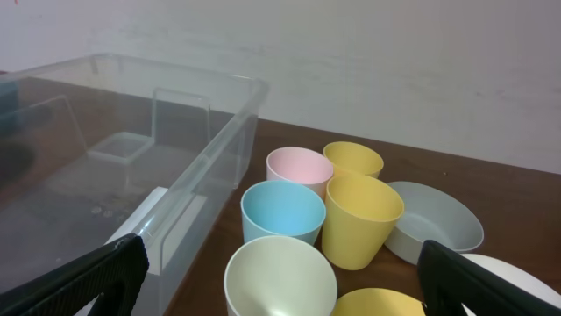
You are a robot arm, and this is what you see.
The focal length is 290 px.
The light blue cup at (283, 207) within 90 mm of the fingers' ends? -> no
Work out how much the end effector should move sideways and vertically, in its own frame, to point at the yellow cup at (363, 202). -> right by 95 mm, down by 109 mm
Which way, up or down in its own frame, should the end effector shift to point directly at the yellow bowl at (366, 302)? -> down
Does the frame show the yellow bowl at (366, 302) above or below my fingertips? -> below
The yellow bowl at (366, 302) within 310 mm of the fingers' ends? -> yes
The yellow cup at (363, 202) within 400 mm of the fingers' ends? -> yes
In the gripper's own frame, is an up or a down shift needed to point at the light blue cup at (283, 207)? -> down
